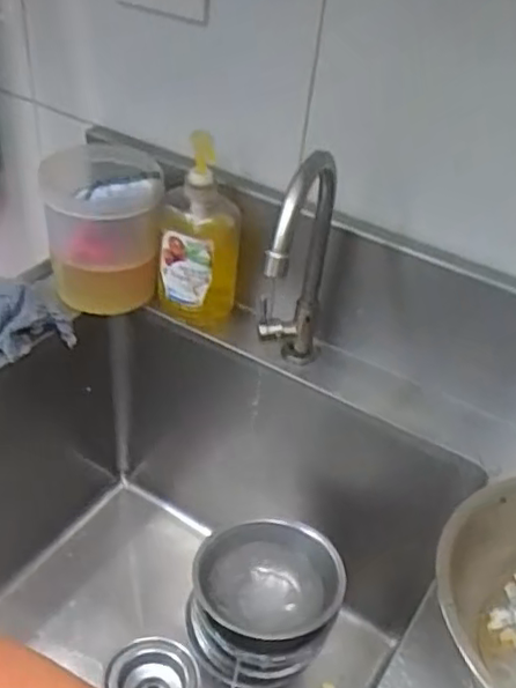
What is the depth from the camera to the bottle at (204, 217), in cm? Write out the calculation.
Edges: (203, 130), (195, 324)
True size across the line of sight ≈ 22.7 cm
Size in pixels = √((203 − 195)² + (324 − 130)²) = 194 px
Focal length ≈ 710 px
Depth = focal length × true size ÷ size in pixels = 710 × 22.7 ÷ 194 = 83.1 cm
